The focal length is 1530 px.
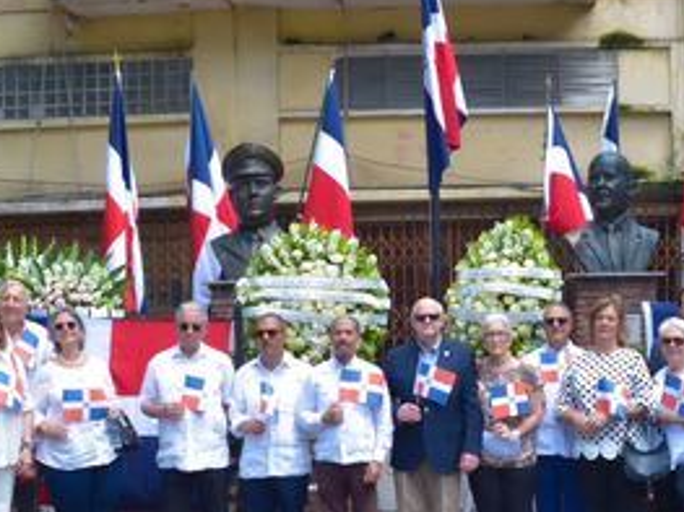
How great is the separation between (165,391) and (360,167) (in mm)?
9729

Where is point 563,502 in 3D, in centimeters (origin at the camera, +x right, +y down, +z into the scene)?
(134, 150, 920)

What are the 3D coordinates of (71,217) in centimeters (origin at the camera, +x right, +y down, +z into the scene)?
(-330, -48, 1914)

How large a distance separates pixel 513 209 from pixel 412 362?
9.55 metres

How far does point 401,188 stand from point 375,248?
808 millimetres

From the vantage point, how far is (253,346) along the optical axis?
34.4 ft

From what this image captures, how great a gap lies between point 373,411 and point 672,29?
10786 millimetres

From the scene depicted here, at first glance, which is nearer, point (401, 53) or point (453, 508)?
point (453, 508)

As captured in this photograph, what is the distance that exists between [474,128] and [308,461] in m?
9.90

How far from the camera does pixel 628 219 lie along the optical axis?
1200 cm

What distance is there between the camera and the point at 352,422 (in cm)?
877

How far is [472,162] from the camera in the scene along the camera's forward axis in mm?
18336

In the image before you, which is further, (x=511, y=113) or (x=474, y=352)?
(x=511, y=113)

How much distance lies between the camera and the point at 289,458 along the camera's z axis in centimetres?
892

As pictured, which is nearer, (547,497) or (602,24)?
(547,497)

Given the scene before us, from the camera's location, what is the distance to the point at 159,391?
9070mm

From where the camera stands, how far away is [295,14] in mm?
18604

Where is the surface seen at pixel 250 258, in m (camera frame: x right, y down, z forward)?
(-0.71, 0.02, 12.16)

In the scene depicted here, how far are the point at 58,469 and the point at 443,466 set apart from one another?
225 centimetres

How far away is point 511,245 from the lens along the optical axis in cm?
1062

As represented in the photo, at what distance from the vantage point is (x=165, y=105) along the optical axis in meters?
18.8
